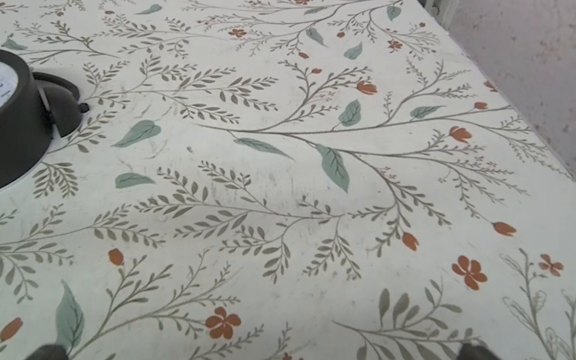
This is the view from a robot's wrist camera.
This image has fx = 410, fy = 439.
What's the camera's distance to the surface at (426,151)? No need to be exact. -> 28 centimetres
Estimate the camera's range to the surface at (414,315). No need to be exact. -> 20 centimetres
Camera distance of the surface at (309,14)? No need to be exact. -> 39 centimetres
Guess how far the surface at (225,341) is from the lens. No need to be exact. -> 18 centimetres
